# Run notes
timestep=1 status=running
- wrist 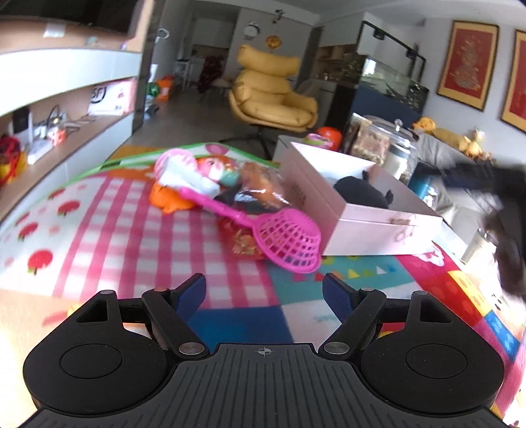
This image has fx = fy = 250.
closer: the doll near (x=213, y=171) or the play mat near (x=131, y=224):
The play mat.
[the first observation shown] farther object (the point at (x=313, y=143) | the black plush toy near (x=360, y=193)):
The point at (x=313, y=143).
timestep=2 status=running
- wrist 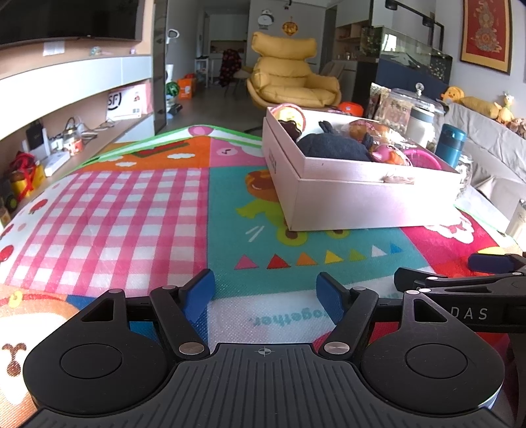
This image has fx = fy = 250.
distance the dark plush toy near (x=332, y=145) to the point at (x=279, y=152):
2 in.
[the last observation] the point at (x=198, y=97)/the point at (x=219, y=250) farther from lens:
The point at (x=198, y=97).
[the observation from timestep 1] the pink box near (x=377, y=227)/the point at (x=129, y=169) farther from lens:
The point at (x=129, y=169).
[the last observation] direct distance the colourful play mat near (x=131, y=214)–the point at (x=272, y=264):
6 in.
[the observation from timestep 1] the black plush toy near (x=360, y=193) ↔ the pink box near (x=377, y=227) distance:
2 in.
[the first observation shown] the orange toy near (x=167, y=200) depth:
10 in.
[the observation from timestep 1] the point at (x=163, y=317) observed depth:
3 in.
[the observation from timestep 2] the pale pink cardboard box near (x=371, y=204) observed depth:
8 in.
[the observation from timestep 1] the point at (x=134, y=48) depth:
55 in.
